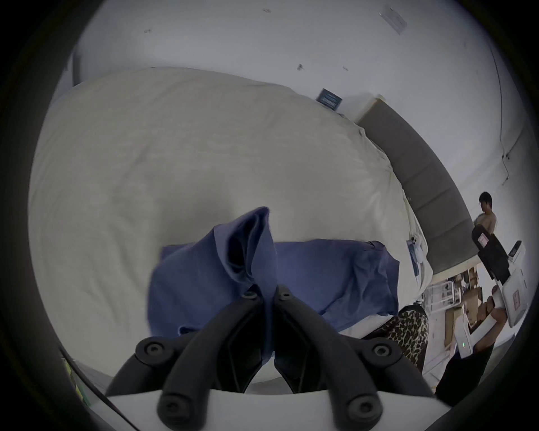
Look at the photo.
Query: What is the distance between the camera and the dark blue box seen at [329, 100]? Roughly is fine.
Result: Its depth is about 0.89 metres.
